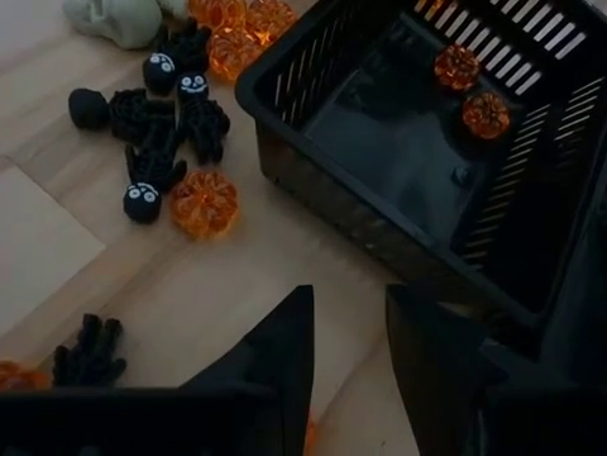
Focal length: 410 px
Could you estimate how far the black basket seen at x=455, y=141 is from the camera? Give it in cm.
20 cm.
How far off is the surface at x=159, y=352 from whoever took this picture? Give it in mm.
134 mm.
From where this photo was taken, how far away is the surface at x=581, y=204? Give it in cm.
13 cm.
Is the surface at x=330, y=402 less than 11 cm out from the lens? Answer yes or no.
No.
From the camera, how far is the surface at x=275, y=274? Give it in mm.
153 mm.
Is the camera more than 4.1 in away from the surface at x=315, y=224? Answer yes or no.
Yes.
